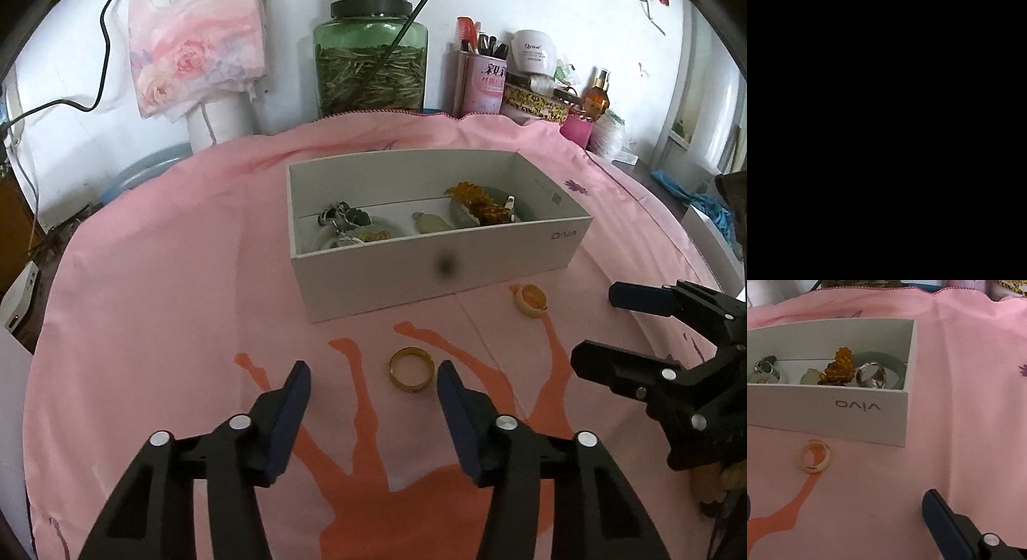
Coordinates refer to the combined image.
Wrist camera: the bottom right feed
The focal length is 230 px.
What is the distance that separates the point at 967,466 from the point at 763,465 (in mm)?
139

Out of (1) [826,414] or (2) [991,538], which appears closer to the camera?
(2) [991,538]

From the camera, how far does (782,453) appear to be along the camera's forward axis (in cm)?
14.9

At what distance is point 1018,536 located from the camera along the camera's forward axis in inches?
4.10

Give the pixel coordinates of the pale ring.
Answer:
(815, 457)

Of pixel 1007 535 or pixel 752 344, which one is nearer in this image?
pixel 1007 535

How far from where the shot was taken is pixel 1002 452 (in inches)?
5.56

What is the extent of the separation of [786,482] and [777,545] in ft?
0.14

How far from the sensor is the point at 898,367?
0.645 ft

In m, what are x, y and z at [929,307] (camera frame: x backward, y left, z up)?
(-0.280, -0.064, 0.150)

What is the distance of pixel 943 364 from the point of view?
0.20 meters

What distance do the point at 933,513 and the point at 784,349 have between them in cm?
21.2

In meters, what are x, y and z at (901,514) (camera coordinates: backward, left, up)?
(-0.120, -0.010, -0.052)

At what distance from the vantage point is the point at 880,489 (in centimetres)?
13.0

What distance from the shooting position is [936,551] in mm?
104

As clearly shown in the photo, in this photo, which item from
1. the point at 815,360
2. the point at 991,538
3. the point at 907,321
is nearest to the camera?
the point at 991,538

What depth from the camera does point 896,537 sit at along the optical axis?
111 millimetres

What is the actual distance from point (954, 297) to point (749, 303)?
31.2 centimetres
